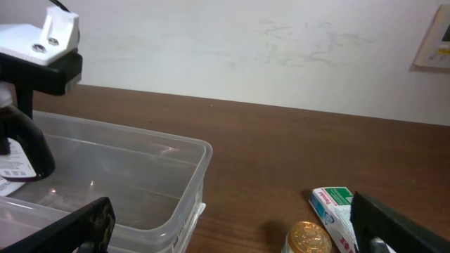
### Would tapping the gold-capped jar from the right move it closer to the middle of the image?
yes

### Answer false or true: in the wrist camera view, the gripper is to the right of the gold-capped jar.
false

